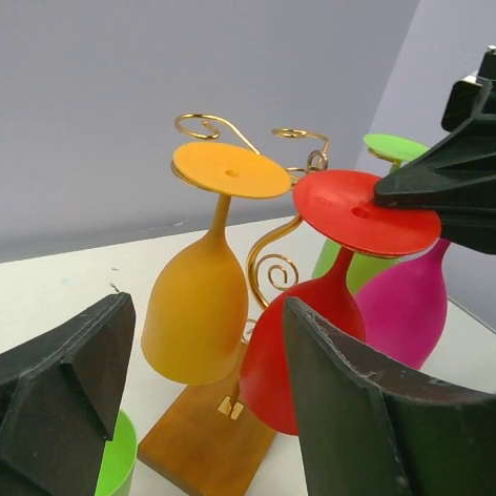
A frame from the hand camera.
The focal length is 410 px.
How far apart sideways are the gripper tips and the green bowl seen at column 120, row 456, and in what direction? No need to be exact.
From here, 7 centimeters left.
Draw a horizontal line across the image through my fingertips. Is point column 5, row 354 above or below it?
In the image, point column 5, row 354 is below the fingertips.
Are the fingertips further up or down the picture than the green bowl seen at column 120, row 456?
In the picture, the fingertips appear further up.
